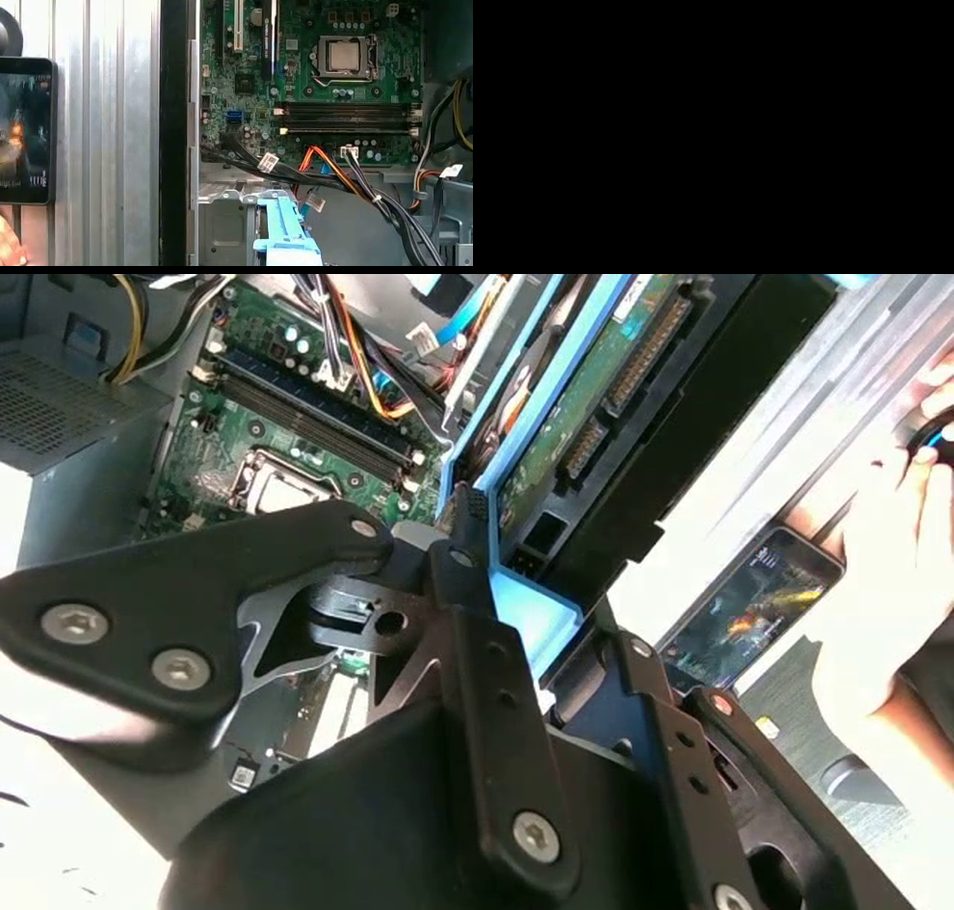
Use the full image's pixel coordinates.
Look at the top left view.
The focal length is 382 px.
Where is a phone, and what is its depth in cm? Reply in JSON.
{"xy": [18, 129], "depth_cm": 42.2}
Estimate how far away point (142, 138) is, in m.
0.44
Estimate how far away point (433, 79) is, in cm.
41.7
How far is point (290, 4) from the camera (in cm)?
42.0
